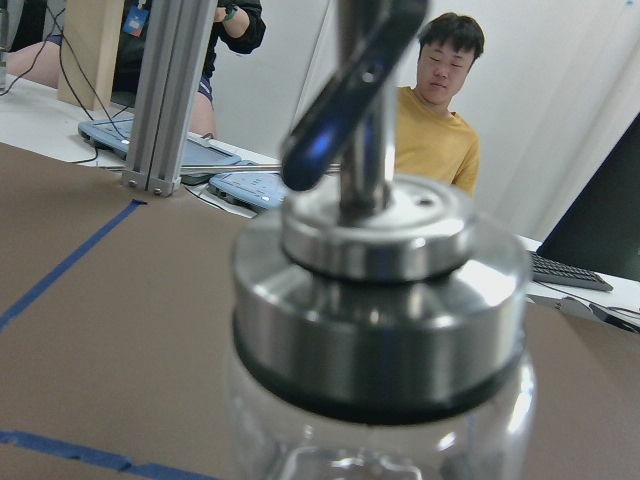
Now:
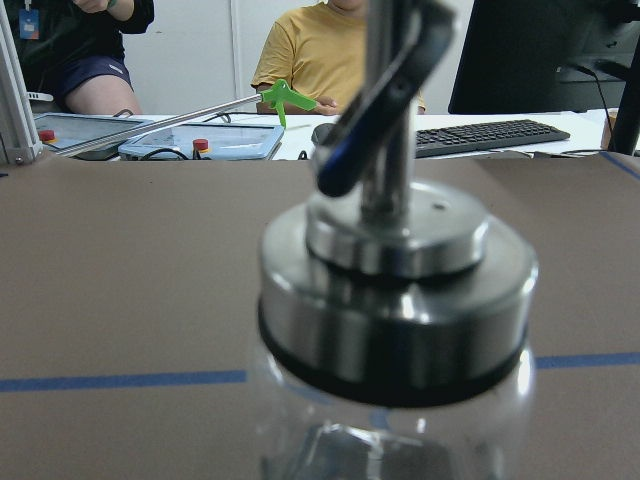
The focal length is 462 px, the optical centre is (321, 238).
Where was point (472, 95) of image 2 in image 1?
[564, 246]
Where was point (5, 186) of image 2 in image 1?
[142, 214]
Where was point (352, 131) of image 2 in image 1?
moved
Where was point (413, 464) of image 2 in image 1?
out of view
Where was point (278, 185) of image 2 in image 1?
hidden
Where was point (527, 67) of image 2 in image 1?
[619, 236]
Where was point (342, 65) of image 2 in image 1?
[412, 150]
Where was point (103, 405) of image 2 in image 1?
out of view
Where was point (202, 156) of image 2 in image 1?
hidden
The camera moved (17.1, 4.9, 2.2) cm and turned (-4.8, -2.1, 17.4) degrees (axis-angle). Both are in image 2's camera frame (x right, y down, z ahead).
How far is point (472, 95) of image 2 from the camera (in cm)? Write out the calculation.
Match in image 1: (564, 246)
Lens distortion: small
Corrected for the turn = (564, 246) rotated by (4.8, 2.1, -17.4) degrees = (573, 130)
Disparity in x = 573 - 472 = 101 px
Pixels from centre = 573 - 321 = 252 px
Depth = (focal length · move right - pixels from centre · move ahead) / disparity = (462 · 17.1 - 252 · 2.2) / 101 = (7900.2 - 554.4) / 101 = 7345.8 / 101 = 72.7 cm
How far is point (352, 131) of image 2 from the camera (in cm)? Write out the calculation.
Match in image 1: it moved, so can't triangulate
Estimated depth ≈ 18.7 cm
